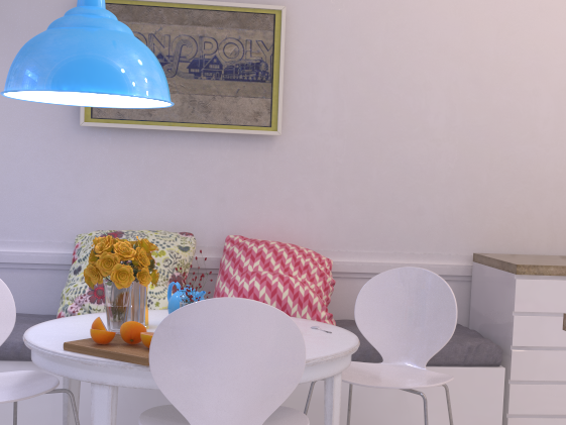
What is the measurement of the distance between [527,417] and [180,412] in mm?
2071

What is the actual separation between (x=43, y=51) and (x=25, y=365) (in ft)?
4.78

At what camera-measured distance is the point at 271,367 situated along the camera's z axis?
97.6 inches

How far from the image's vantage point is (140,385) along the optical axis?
2577 millimetres

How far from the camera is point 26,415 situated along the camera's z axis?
3724mm

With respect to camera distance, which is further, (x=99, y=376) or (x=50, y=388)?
(x=50, y=388)

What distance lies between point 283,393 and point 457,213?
2.34 m

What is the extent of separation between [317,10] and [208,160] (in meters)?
0.92

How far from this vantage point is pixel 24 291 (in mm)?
4439

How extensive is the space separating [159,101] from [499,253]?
215 cm

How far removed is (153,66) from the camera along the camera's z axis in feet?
9.79

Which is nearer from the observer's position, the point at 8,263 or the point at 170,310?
the point at 170,310

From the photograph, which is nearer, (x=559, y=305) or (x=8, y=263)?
(x=559, y=305)

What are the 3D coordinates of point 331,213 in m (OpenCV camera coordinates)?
(0.25, 0.01, 4.56)

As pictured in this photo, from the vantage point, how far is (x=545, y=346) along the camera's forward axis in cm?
398

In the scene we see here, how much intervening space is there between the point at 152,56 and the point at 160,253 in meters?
1.36

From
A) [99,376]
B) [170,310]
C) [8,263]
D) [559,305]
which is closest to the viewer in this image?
[99,376]

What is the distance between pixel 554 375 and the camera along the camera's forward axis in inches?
156

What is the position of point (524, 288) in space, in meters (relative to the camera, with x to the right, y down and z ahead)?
(1.08, 0.34, 3.94)

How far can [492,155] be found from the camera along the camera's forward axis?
462 centimetres

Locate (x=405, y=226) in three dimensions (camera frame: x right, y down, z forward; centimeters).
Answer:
(63, 7, 459)

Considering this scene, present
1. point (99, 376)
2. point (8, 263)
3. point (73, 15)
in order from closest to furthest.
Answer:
point (99, 376) → point (73, 15) → point (8, 263)

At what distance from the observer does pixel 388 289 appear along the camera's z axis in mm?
3631
